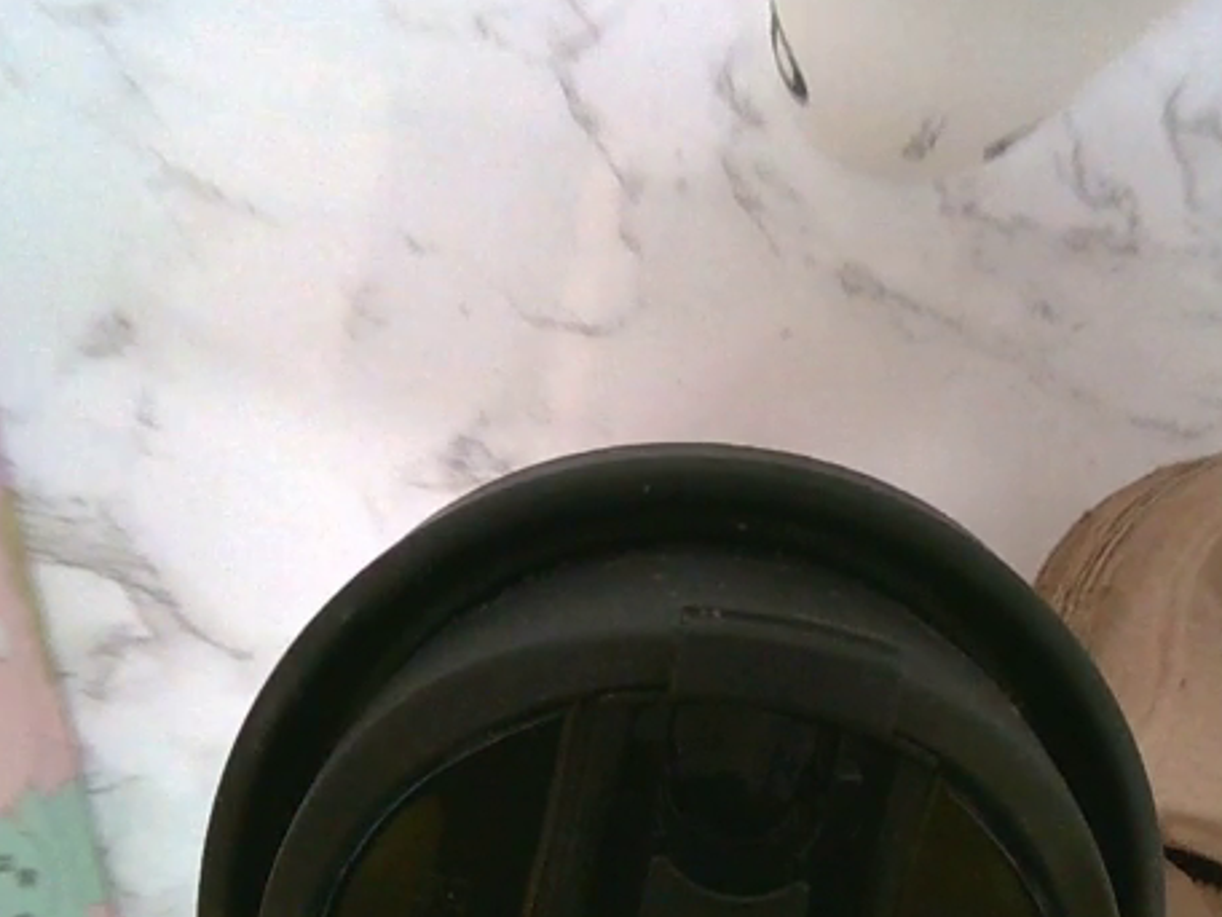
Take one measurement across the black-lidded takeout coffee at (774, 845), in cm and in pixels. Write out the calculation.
Real span ≈ 8.7 cm
Edge pixels: (207, 845), (1159, 845)
Apparent span = 1159 − 207 = 952 px
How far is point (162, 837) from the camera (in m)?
0.241
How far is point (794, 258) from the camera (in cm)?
23.8
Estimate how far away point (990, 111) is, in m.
0.188
